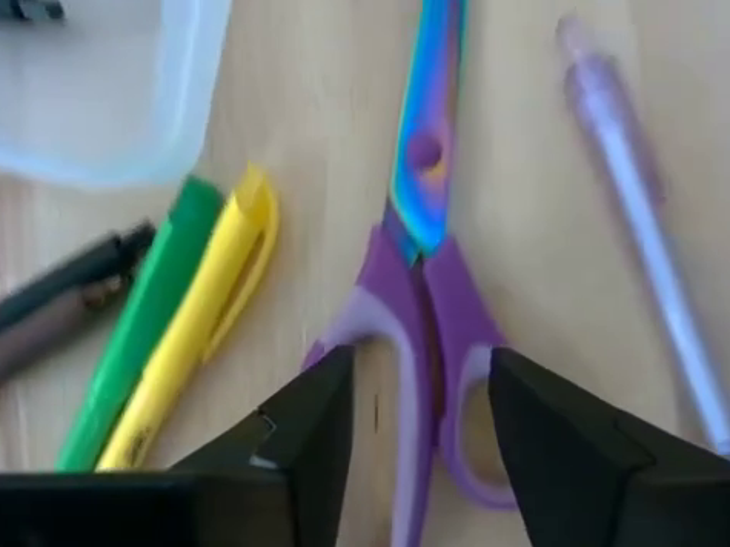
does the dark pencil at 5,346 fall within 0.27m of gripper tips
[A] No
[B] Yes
[B]
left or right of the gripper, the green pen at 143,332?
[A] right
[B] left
[B]
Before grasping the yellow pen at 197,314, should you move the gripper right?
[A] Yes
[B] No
[B]
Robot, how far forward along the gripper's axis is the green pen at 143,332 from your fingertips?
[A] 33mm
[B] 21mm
[B]
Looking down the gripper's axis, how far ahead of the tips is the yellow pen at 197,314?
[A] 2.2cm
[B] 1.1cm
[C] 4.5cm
[A]
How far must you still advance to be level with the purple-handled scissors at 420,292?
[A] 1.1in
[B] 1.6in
[A]
